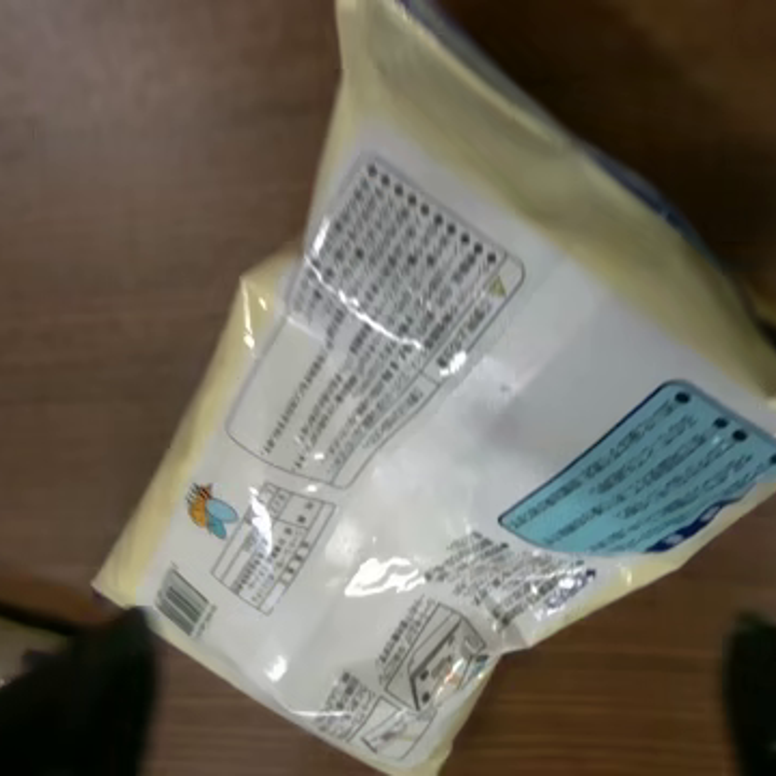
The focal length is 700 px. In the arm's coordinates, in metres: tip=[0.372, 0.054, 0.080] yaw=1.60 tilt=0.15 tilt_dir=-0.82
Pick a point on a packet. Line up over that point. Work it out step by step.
Packet: pixel (505, 402)
Where the gripper would land: (469, 430)
Error right in the image ≈ 0.007 m
Error up in the image ≈ 0.009 m
Image right, in the arm's axes = (cos(yaw), sin(yaw)) = (cos(1.60), sin(1.60)) = (-0.029, 1.000)
Image up, in the arm's axes = (-sin(yaw), cos(yaw)) = (-1.000, -0.029)
Move = error right × image right + error up × image up = 0.007 × (-0.029, 1.000) + 0.009 × (-1.000, -0.029) = (-0.009, 0.007) m
New position = tip + move = (0.372, 0.054) + (-0.009, 0.007) = (0.363, 0.061) m
Distance to move = √((-0.009)² + 0.007²) = 0.011 m
Lined up before moving (within 0.02 m)? 0.011 < 0.02, so yes
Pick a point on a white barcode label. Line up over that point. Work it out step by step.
White barcode label: pixel (179, 602)
Where the gripper would land: (469, 430)
Error right in the image ≈ -0.076 m
Error up in the image ≈ -0.065 m
Image right, in the arm's axes = (cos(yaw), sin(yaw)) = (cos(1.60), sin(1.60)) = (-0.029, 1.000)
Image up, in the arm's axes = (-sin(yaw), cos(yaw)) = (-1.000, -0.029)
Move = error right × image right + error up × image up = -0.076 × (-0.029, 1.000) + (-0.065) × (-1.000, -0.029) = (0.067, -0.074) m
New position = tip + move = (0.372, 0.054) + (0.067, -0.074) = (0.439, -0.020) m
Distance to move = √(0.067² + (-0.074)²) = 0.100 m
Lined up before moving (within 0.02 m)? 0.100 ≥ 0.02, so no
